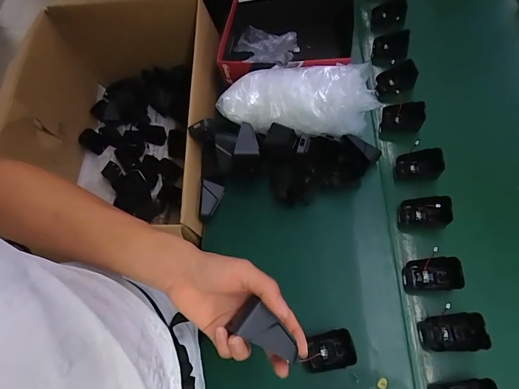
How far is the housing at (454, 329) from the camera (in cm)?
44.7
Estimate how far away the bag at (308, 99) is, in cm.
58.0
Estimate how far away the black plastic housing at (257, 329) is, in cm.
31.9
